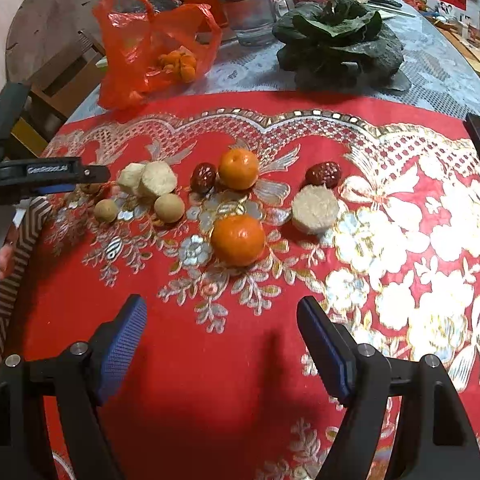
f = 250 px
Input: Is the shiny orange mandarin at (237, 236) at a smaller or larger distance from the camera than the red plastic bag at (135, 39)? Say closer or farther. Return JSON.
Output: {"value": "closer"}
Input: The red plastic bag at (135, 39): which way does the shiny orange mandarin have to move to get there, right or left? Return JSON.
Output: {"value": "left"}
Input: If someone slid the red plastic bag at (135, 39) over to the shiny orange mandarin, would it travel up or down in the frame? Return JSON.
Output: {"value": "down"}
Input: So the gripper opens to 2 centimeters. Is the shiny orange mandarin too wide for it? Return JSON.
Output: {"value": true}
